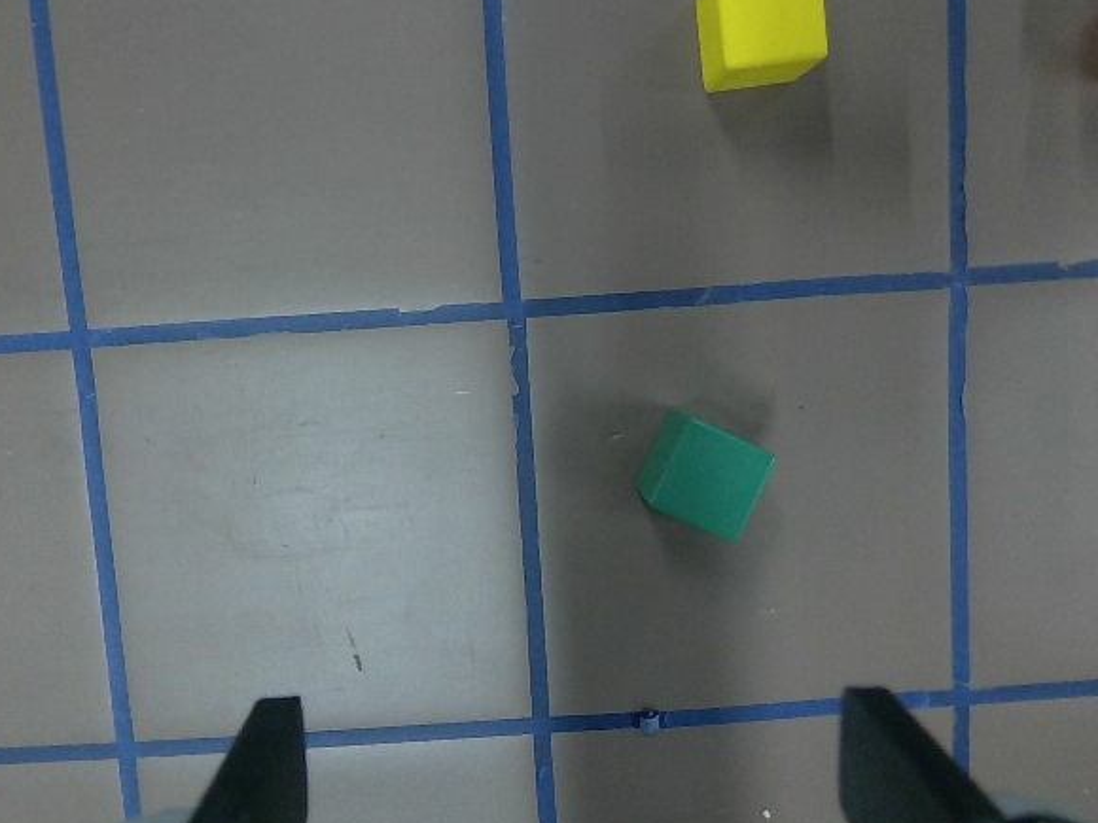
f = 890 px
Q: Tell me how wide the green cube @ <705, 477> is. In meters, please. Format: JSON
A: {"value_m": 0.06}
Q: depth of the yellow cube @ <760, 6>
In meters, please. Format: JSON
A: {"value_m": 0.41}
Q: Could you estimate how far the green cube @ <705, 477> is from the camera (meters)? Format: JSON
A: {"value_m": 0.44}
